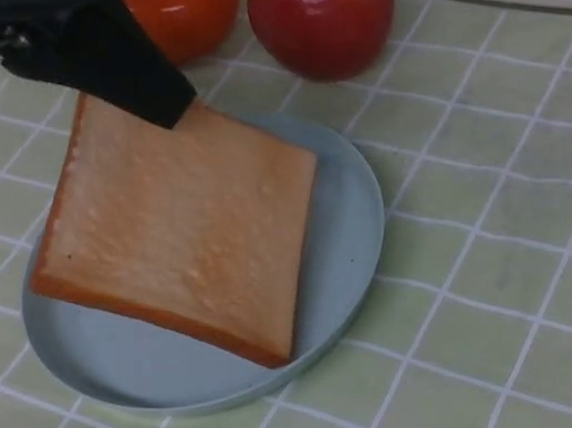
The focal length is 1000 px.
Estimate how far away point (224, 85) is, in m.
0.599
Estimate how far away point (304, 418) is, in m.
0.451
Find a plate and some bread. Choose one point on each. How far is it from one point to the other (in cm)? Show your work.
Plate: pixel (125, 361), depth ≈ 49.1 cm
Bread: pixel (179, 211), depth ≈ 45.3 cm
Difference in the image plane ≈ 7.8 cm
Depth difference = 49.1 - 45.3 = 3.8 cm
Distance = √(difference in the image plane² + depth difference²) = √(7.8² + 3.8²) = 8.7 cm
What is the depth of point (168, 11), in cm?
57.3
